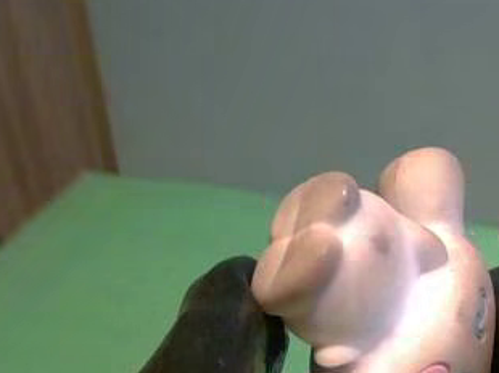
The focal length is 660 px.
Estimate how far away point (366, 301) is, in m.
0.075
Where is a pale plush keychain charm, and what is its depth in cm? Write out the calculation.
Pixel: (375, 317)
Endpoints: (278, 316), (495, 309)
Span in pixels = √((495 − 278)² + (316 − 309)²) = 217 px
True span ≈ 2.7 cm
Depth = focal length × true span ÷ span in pixels = 660 × 2.7 ÷ 217 = 8.2 cm
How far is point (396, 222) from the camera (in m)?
0.080
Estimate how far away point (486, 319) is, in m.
0.080
